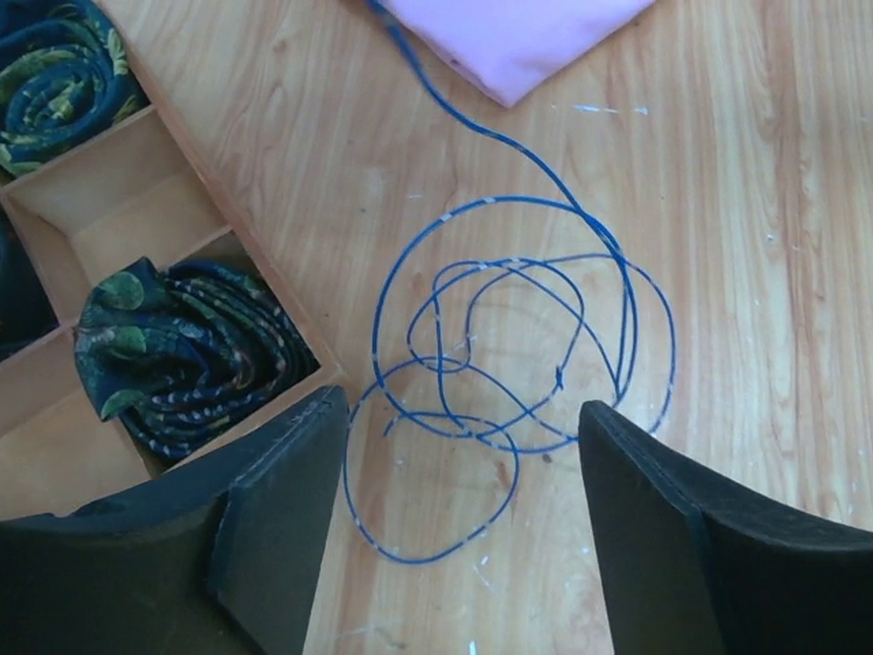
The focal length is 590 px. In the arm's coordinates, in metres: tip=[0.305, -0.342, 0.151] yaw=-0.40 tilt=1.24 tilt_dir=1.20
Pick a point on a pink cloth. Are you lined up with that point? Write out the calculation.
Pink cloth: at (517, 40)
Going straight down, the gripper lands at: (485, 476)
Offset right in the picture: about 0.017 m
Offset up in the picture: about 0.232 m
Picture right, in the arm's axes = (cos(yaw), sin(yaw)) = (cos(-0.40), sin(-0.40)) = (0.921, -0.389)
Picture up, in the arm's axes = (-sin(yaw), cos(yaw)) = (0.389, 0.921)
Move = offset right * picture right + offset up * picture up = 0.017 * (0.921, -0.389) + 0.232 * (0.389, 0.921) = (0.106, 0.207) m
Goal = tip + move = (0.305, -0.342) + (0.106, 0.207) = (0.411, -0.135) m
Length of the move = sqrt(0.106^2 + 0.207^2) = 0.233 m
Lined up (within 0.02 m)? 0.233 >= 0.02, so no
